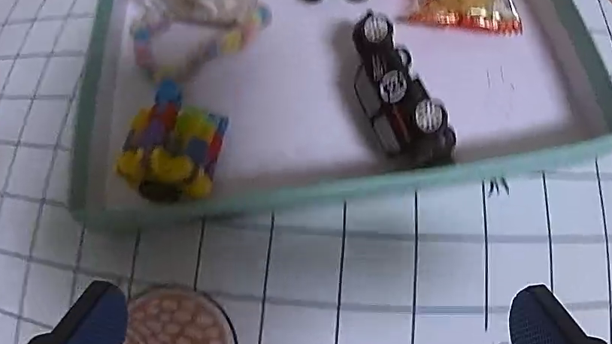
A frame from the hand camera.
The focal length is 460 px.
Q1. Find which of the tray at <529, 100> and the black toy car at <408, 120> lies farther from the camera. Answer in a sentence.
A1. It would be the tray.

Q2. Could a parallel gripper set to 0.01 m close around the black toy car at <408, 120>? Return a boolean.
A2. False

